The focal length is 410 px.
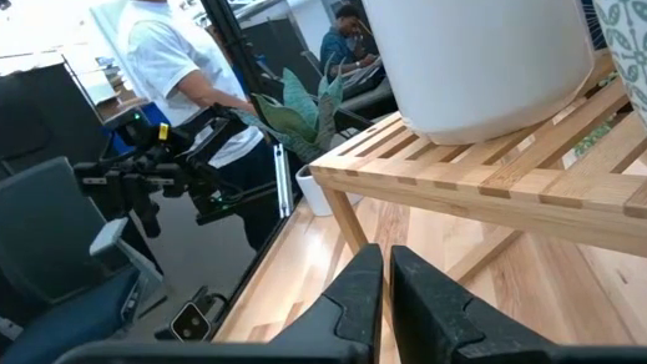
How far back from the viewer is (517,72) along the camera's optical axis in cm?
17.7

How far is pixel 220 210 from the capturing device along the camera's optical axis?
973 mm

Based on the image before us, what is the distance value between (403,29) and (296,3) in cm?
462.7

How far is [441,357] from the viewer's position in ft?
0.196

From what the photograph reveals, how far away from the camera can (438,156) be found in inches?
8.17

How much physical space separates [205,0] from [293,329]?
0.758 m

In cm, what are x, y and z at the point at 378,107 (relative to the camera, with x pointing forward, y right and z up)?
(120.3, 16.4, 21.8)

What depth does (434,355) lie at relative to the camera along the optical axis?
63 millimetres

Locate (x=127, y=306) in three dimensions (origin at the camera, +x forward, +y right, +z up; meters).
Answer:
(1.838, -0.874, -0.557)

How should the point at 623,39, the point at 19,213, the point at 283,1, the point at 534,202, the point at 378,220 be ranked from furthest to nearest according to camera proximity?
1. the point at 283,1
2. the point at 19,213
3. the point at 378,220
4. the point at 534,202
5. the point at 623,39

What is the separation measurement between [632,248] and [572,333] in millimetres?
180

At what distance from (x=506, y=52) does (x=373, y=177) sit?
0.093 meters

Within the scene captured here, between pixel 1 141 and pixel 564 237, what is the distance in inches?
128.83

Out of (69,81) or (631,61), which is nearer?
(631,61)

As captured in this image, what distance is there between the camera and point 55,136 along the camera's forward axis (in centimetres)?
294.0

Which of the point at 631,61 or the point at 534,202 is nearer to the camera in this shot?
the point at 631,61

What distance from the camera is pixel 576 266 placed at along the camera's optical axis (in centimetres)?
31.2

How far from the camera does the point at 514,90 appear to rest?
17.9 cm

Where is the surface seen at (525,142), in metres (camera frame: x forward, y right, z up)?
(0.189, 0.096, 0.019)

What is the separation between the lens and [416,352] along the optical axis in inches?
2.88

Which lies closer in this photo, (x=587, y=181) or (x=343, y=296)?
(x=343, y=296)

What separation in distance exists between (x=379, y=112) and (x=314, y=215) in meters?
0.598

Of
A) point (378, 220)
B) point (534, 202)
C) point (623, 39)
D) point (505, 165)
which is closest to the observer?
point (623, 39)
